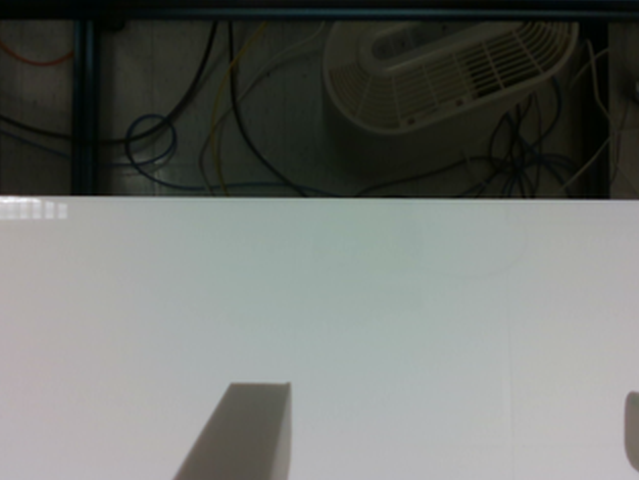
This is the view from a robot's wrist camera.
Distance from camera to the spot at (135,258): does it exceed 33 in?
Nope.
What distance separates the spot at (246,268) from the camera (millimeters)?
The spot at (246,268) sits about 453 mm away.
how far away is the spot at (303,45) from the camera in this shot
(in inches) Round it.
Depth: 55 in.
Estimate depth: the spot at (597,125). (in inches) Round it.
Around 53 in.
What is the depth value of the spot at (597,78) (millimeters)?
About 1356 mm from the camera.
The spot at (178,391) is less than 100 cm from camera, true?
Yep.
